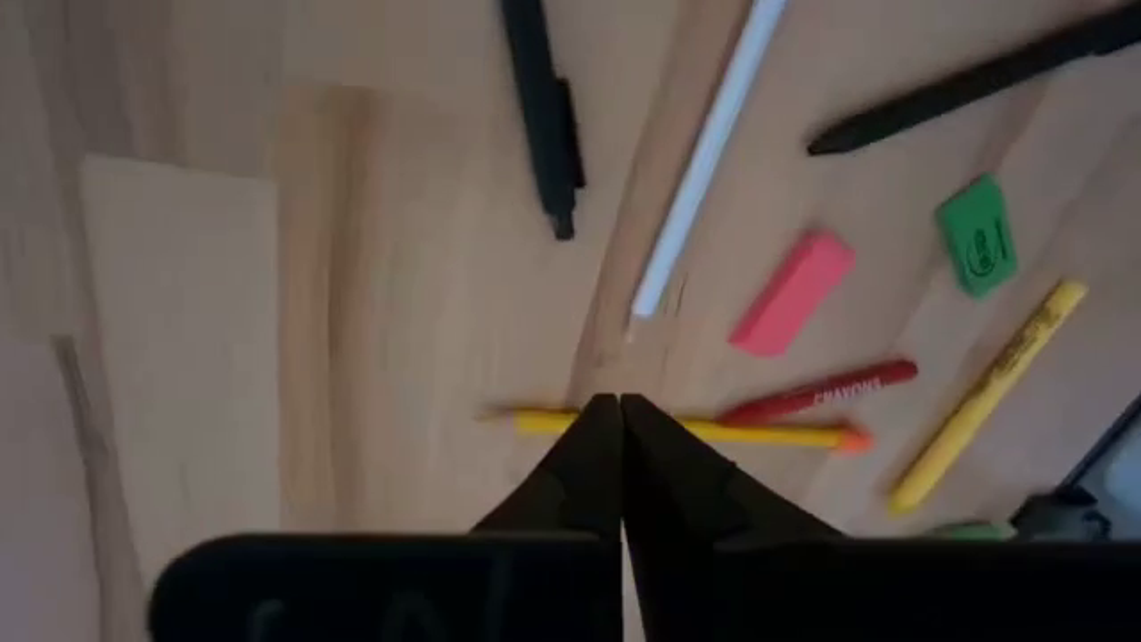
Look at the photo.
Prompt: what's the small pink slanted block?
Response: a pink eraser

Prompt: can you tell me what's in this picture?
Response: a dark gripper is over a wooden surface scattered with pens, pencils, crayons and erasers.

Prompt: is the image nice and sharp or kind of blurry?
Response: it's a bit blurry and fairly dim, especially toward the edges.

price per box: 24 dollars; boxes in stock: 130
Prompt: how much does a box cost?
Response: 24 dollars

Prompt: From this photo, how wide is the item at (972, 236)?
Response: 2.4 cm

